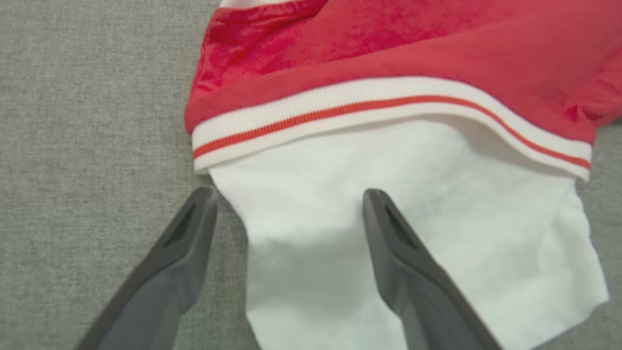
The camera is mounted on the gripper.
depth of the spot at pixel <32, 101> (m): 0.126
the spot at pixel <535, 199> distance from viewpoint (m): 0.139
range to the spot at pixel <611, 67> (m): 0.176
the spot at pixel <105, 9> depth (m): 0.157
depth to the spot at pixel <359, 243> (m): 0.107
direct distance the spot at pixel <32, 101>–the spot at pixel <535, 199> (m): 0.189
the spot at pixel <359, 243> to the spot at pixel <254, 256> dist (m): 0.031
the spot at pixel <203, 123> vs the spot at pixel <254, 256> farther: spot at pixel <203, 123>
